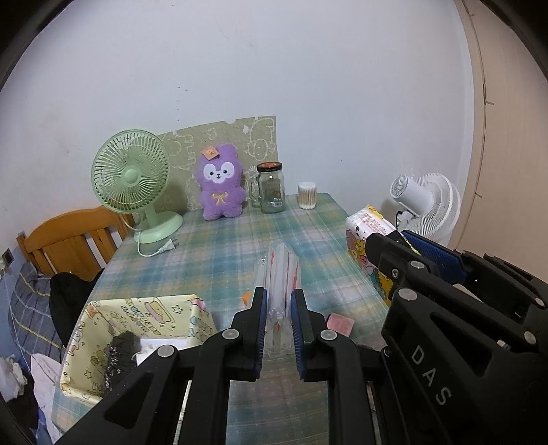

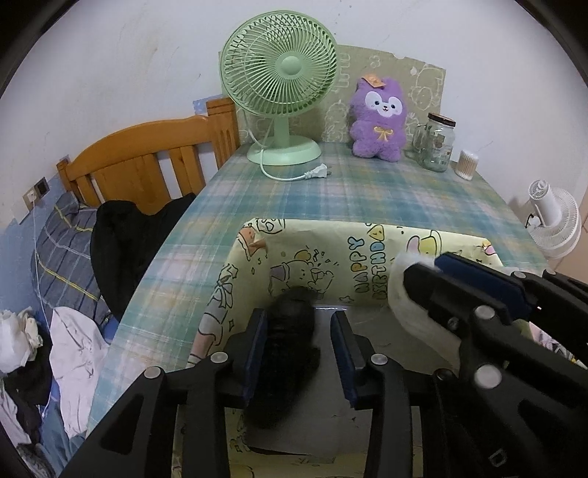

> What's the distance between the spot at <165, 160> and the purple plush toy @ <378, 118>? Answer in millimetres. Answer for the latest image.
633
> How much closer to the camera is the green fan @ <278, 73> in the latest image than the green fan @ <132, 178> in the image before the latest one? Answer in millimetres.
123
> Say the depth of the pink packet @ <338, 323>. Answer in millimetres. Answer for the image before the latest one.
286
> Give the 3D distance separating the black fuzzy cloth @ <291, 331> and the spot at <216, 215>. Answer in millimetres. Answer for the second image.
236
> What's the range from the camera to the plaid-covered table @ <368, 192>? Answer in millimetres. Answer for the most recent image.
364
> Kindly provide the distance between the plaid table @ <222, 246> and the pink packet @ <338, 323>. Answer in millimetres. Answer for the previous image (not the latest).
318
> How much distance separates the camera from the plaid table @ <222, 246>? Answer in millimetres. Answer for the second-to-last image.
489
